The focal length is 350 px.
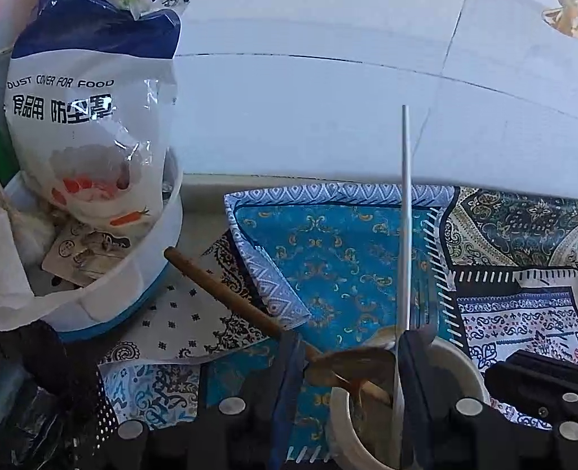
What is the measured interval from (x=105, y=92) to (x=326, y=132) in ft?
0.649

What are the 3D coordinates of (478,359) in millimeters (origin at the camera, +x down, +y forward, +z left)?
(113, 264, -168)

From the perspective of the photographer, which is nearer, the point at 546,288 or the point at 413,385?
the point at 413,385

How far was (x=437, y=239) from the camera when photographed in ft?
1.171

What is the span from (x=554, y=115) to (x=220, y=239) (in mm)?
357

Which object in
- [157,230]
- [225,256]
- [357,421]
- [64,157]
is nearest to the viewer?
[357,421]

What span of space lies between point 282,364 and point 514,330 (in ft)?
0.960

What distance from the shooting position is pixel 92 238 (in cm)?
24.4

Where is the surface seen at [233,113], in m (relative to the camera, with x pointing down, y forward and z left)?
(-0.107, 0.295, 0.053)

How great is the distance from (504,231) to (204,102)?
1.169ft

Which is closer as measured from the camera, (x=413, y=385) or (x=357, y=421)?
(x=413, y=385)

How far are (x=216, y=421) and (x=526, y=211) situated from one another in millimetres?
393

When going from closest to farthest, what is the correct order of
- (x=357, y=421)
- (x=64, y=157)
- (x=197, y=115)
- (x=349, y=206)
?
(x=357, y=421) → (x=64, y=157) → (x=197, y=115) → (x=349, y=206)

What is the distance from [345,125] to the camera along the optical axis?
0.298m

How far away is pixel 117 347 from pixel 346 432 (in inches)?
6.61

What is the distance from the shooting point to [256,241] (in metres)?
0.327

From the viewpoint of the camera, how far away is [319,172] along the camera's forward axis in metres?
0.339

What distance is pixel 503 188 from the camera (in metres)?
0.334

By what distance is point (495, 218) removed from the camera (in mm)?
345

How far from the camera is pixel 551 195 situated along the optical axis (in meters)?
0.332

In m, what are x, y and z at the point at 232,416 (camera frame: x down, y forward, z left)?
(0.043, 0.075, 0.015)

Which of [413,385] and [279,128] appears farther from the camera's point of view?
[279,128]

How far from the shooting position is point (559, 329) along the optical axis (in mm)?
278
